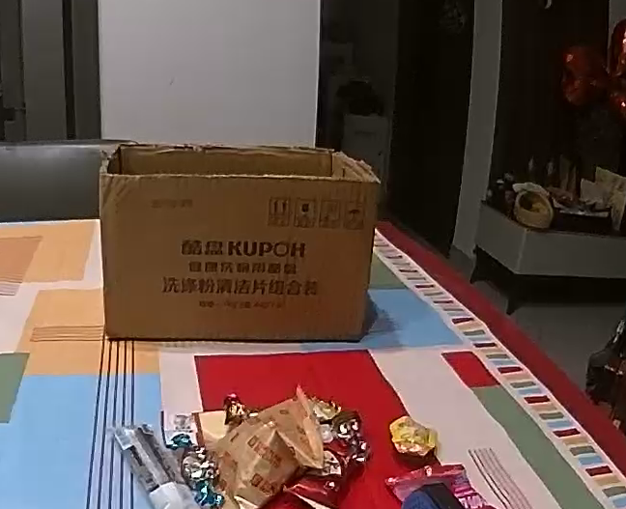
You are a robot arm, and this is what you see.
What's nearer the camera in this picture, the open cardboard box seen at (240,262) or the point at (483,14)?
open cardboard box seen at (240,262)

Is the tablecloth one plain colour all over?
No, it's multicoloured.

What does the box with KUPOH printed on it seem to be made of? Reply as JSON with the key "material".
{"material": "cardboard"}

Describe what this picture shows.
An open brown box stands on a table with a colourful patterned cloth, with a pile of shiny wrapped items and small packets in front of it and a low grey cabinet in the background.

